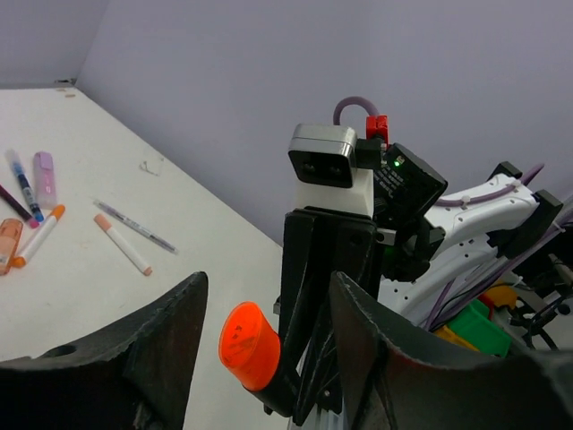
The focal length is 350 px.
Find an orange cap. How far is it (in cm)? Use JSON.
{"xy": [249, 345], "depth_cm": 12.9}
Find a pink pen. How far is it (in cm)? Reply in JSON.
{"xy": [45, 181], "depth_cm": 50.4}
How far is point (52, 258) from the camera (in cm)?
43.4
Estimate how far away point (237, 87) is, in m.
0.77
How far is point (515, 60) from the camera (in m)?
0.65
